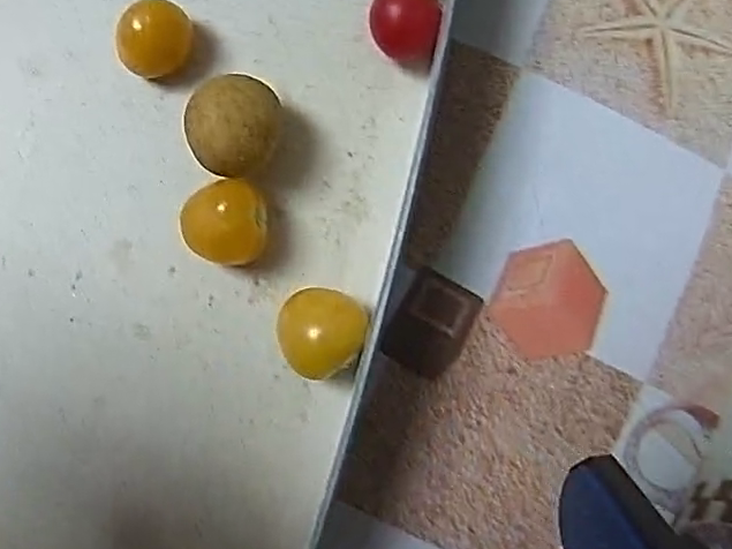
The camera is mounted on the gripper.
Which would need a bigger patch of clear table to be put down, the tray at <120, 414> or the yellow-green tomato at <319, 321>?
Answer: the tray
Assuming grippers parked at each side edge of the image and the closer one picks things up, will the left gripper pick up the tray at <120, 414>?
Answer: yes
If only a small patch of counter is free, is the yellow-green tomato at <319, 321> the worse one to put there rather than the tray at <120, 414>?
Answer: no
